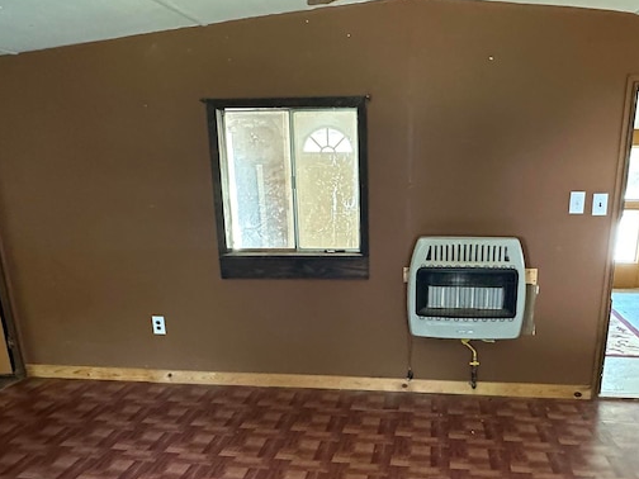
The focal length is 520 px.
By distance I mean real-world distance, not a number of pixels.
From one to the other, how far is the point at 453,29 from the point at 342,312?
173 cm

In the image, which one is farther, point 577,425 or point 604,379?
point 604,379

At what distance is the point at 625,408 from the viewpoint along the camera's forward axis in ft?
9.37

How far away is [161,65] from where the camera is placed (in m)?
3.34

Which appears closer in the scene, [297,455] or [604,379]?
[297,455]

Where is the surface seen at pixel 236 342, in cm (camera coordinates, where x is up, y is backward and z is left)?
(-70, -347, 52)

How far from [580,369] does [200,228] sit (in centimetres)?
252

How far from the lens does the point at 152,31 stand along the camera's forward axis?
130 inches

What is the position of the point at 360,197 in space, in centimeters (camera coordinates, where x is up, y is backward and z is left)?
(23, -315, -26)

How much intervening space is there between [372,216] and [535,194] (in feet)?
3.14

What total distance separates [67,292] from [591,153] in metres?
3.38

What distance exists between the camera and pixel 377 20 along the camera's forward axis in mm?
3050

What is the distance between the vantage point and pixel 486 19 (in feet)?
9.61

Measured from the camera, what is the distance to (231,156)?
337 cm

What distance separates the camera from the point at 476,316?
289 cm

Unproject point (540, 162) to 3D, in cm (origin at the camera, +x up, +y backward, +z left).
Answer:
(42, -294, -127)

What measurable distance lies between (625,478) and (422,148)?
6.64 ft

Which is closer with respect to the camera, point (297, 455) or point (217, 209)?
point (297, 455)

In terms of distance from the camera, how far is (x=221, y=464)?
8.27 ft

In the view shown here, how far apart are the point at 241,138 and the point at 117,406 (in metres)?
1.80

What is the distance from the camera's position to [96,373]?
372cm
